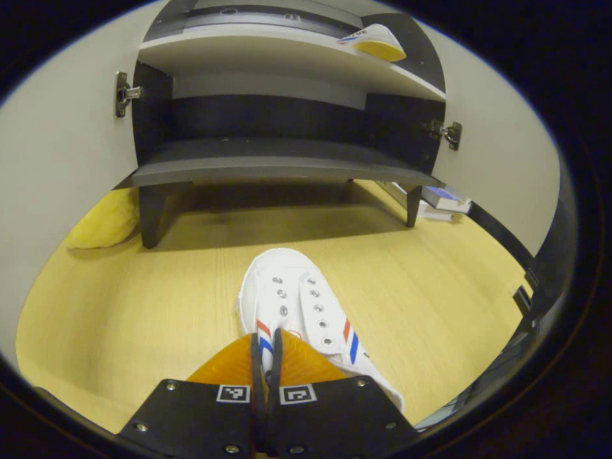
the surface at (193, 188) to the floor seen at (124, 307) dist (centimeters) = 32.5
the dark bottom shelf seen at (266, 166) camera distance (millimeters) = 207
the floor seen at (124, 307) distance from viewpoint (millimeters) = 151
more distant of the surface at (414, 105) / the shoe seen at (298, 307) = surface at (414, 105)
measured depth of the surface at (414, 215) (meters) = 0.381
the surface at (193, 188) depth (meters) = 0.396
